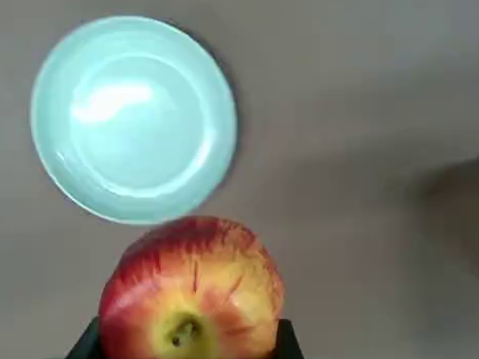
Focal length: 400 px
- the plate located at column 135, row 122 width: 7.7 inches
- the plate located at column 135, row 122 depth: 15.5 inches
